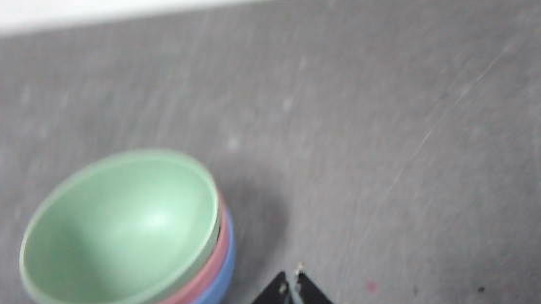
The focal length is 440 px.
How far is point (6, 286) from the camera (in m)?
0.443
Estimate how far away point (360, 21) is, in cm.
62.0
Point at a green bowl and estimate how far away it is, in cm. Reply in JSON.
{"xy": [125, 230], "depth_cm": 41.1}
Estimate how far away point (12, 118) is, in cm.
61.4
